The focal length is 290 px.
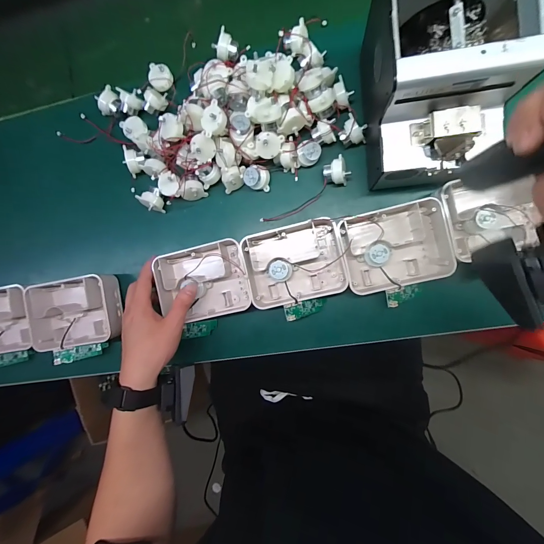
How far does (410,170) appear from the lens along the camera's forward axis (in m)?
0.325

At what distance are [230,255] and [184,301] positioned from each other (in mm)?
94

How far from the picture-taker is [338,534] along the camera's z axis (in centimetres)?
41.1

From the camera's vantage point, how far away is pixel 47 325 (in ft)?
1.464

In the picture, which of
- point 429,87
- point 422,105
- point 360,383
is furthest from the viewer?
point 360,383

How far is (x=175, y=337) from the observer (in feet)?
1.198

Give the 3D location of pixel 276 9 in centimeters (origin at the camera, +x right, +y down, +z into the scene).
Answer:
(0.8, -41.7, 46.2)

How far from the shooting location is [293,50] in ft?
1.272

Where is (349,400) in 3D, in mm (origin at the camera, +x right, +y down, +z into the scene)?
(128, 212, 478)

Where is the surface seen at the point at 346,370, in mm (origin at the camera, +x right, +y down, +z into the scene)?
(126, 165, 488)

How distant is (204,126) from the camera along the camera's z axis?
366 mm

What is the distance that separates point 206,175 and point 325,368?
14.23 inches

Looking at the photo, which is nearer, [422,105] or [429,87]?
[429,87]

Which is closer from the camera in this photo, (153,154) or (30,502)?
(153,154)

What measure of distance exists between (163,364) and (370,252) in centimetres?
29.0

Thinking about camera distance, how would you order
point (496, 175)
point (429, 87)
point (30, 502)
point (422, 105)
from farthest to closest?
point (30, 502) → point (422, 105) → point (429, 87) → point (496, 175)

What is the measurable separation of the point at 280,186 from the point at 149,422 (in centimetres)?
35.0

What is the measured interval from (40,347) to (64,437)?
3.219ft

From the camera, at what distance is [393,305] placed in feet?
1.171

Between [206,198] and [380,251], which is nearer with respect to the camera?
[380,251]

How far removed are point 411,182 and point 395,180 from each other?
0.021 m

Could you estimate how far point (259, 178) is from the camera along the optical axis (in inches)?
15.64

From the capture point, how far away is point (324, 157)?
1.319 feet
